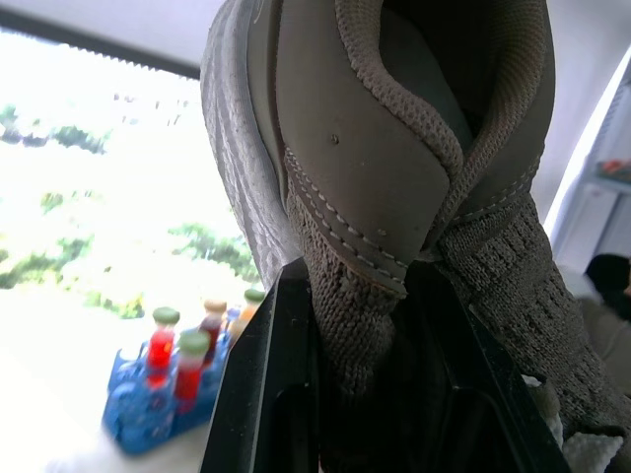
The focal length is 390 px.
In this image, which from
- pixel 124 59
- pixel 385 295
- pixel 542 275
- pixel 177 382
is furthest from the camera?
pixel 124 59

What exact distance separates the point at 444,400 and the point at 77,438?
53.0 cm

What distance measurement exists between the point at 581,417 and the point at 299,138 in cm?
8.6

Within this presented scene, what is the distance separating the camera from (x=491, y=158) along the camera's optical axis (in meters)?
0.068

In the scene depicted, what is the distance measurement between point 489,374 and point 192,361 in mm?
484

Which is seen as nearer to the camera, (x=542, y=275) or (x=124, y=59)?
(x=542, y=275)

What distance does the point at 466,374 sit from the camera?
6.0 centimetres

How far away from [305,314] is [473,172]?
0.037m

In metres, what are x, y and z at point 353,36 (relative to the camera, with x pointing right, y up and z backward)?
(0.006, 0.032, -0.062)

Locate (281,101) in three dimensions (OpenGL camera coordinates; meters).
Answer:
(-0.006, 0.025, -0.072)

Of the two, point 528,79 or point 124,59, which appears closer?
point 528,79

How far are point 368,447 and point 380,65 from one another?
66 mm

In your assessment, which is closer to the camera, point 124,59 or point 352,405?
point 352,405

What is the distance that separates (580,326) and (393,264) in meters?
0.058

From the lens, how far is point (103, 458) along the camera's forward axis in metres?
0.428

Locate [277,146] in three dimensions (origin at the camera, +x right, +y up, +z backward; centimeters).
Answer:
(-0.7, 1.8, -7.9)

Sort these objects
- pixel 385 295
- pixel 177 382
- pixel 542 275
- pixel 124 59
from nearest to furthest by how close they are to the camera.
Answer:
1. pixel 385 295
2. pixel 542 275
3. pixel 177 382
4. pixel 124 59

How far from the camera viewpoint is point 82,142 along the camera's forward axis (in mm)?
850

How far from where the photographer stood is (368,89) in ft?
0.198

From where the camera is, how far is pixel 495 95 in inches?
2.84

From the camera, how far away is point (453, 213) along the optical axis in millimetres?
65

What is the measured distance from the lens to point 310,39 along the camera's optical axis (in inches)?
2.58

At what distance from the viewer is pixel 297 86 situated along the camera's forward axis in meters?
0.068
